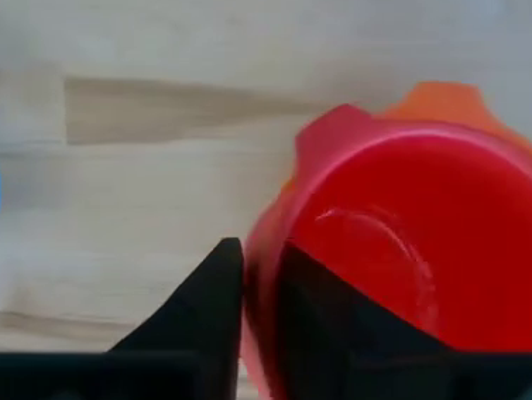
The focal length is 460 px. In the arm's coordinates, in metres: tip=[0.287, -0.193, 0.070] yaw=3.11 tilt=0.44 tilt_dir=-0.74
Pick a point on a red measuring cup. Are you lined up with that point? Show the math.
Red measuring cup: at (439, 248)
Where the gripper would land: (308, 215)
Offset right in the picture ≈ 0.044 m
Offset up in the picture ≈ -0.004 m
Picture right, in the arm's axes = (cos(yaw), sin(yaw)) = (cos(3.11), sin(3.11)) = (-1.000, 0.032)
Picture up, in the arm's axes = (-sin(yaw), cos(yaw)) = (-0.032, -1.000)
Move = offset right × picture right + offset up × picture up = 0.044 × (-1.000, 0.032) + (-0.004) × (-0.032, -1.000) = (-0.044, 0.005) m
Target = tip + move = (0.287, -0.193) + (-0.044, 0.005) = (0.243, -0.188) m
Distance to move = √((-0.044)² + 0.005²) = 0.044 m
Lined up (within 0.02 m)? 0.044 ≥ 0.02, so no
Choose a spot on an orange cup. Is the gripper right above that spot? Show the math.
Orange cup: at (439, 102)
Where the gripper would land: (308, 215)
Offset right in the picture ≈ 0.047 m
Offset up in the picture ≈ 0.043 m
Picture right, in the arm's axes = (cos(yaw), sin(yaw)) = (cos(3.11), sin(3.11)) = (-1.000, 0.032)
Picture up, in the arm's axes = (-sin(yaw), cos(yaw)) = (-0.032, -1.000)
Move = offset right × picture right + offset up × picture up = 0.047 × (-1.000, 0.032) + 0.043 × (-0.032, -1.000) = (-0.048, -0.041) m
Target = tip + move = (0.287, -0.193) + (-0.048, -0.041) = (0.239, -0.234) m
Distance to move = √((-0.048)² + (-0.041)²) = 0.063 m
Lined up (within 0.02 m)? 0.063 ≥ 0.02, so no
